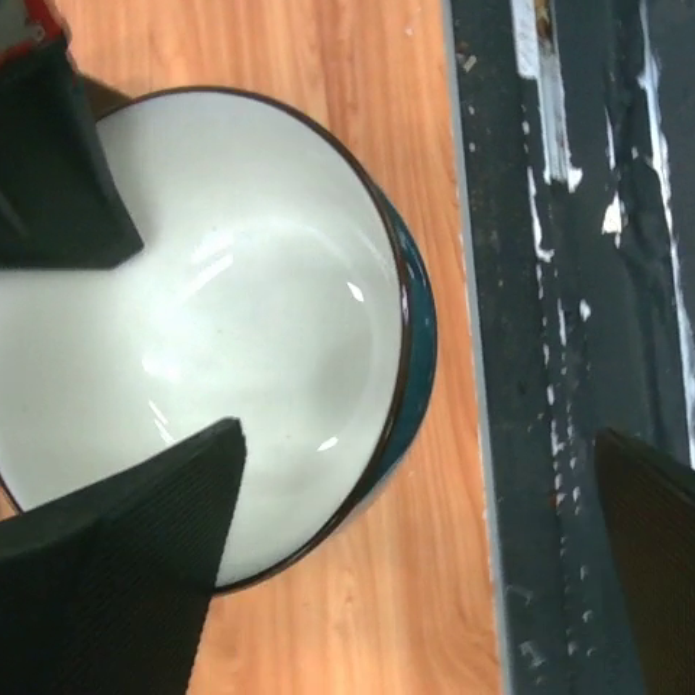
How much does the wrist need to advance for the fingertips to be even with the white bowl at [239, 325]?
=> 4.0 cm
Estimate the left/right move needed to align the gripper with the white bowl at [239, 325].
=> Left 5.2 cm
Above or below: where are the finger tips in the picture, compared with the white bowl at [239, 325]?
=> Below
